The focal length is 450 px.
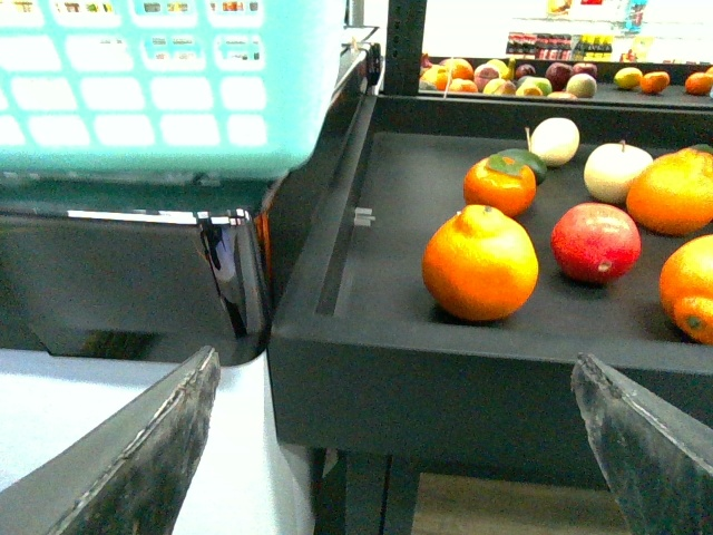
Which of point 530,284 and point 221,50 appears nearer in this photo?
point 221,50

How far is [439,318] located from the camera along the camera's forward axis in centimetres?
38.0

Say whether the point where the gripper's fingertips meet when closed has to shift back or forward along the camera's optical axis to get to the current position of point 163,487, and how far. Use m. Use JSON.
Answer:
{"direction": "back", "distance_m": 0.024}

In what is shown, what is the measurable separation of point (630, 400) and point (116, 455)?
88 millimetres

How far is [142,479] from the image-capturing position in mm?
71

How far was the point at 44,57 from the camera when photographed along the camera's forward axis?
0.176 meters

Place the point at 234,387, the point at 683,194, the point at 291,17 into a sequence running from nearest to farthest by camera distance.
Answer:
the point at 291,17, the point at 234,387, the point at 683,194

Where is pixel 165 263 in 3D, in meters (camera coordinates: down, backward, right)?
(-0.004, -0.201, -0.086)

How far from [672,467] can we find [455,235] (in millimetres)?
291

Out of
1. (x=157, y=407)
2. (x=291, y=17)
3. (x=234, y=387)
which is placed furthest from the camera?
(x=234, y=387)

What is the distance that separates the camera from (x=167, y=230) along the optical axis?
0.626 feet

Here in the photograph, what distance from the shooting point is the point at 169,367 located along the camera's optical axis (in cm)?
25.1

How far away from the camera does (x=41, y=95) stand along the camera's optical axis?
0.605ft

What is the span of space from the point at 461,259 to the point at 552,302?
0.125 meters

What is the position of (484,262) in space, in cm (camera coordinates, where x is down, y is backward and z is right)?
(-0.7, -33.7, 9.7)

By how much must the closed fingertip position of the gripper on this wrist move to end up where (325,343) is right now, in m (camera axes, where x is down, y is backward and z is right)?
(0.018, -0.143, -0.025)

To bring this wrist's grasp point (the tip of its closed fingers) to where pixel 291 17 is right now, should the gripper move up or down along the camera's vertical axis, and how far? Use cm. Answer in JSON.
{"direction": "up", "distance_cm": 11.8}

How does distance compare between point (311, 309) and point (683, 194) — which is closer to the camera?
point (311, 309)

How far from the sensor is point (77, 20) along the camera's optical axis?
0.169 m

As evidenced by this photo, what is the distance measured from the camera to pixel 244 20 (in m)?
0.167

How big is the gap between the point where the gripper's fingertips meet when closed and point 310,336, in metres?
0.147

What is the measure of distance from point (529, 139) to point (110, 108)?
2.343 feet

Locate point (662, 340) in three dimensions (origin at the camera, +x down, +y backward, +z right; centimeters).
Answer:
(5.7, -36.3, 25.3)

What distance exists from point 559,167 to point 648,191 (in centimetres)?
22.8

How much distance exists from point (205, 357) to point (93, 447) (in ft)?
0.093

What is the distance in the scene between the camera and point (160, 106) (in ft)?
0.609
